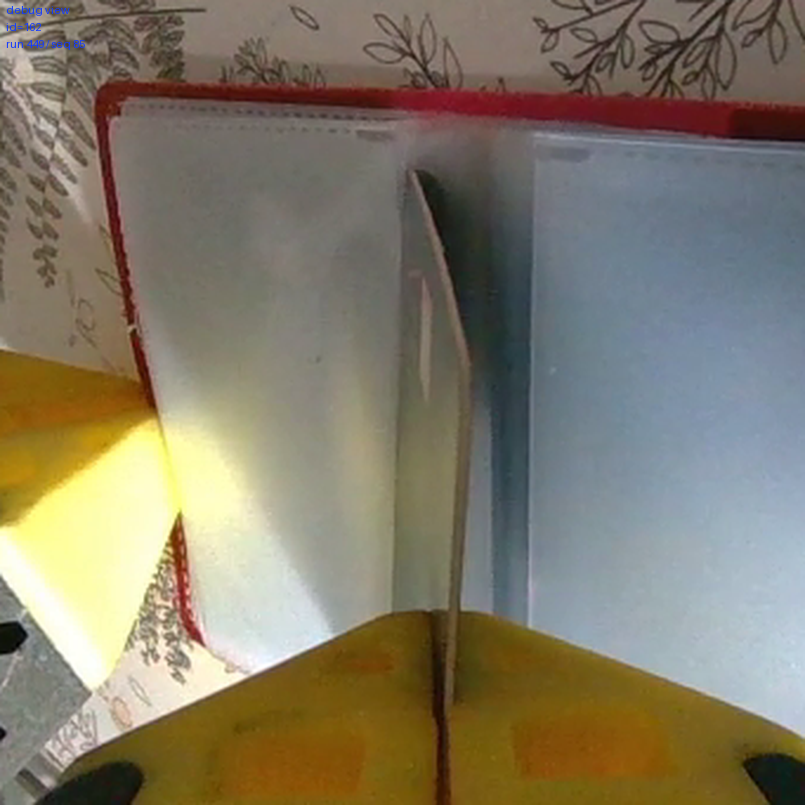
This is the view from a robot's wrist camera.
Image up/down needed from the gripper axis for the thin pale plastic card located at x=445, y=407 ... Up.
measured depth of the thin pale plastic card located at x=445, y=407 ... 4in.
